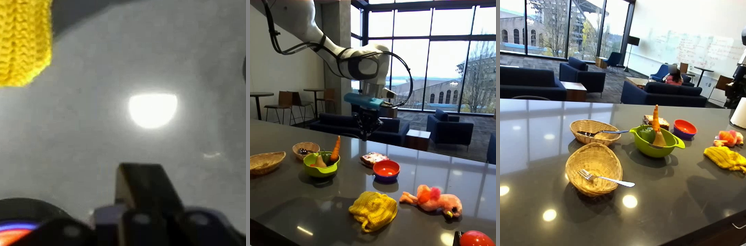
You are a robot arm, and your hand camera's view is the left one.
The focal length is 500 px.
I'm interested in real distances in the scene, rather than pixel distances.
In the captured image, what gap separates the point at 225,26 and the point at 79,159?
0.545 feet

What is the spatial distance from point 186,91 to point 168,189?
30.7 cm

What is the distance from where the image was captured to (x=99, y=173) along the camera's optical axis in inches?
17.69

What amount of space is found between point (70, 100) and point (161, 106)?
0.08 m

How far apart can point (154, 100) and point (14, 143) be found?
0.413ft

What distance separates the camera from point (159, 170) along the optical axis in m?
0.16

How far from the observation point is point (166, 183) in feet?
0.51

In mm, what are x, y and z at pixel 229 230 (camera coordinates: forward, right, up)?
(128, 26, -26)

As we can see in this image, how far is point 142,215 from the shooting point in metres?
0.13

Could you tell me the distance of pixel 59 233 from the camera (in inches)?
4.52

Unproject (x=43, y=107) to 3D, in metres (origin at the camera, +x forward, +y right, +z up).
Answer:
(0.419, -0.067, 0.013)

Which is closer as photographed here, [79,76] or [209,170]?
[79,76]

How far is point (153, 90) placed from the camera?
0.44 m

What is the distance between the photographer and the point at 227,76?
457 mm

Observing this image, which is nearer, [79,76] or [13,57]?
[13,57]

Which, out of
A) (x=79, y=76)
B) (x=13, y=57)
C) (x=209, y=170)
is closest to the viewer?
(x=13, y=57)

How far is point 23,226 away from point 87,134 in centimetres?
9.7

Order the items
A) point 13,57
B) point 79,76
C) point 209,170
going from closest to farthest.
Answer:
point 13,57, point 79,76, point 209,170

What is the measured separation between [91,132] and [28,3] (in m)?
0.13

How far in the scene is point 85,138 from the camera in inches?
17.20

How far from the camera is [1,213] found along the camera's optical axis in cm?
42.8

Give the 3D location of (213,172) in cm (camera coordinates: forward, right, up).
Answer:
(48.0, 8.2, -4.7)
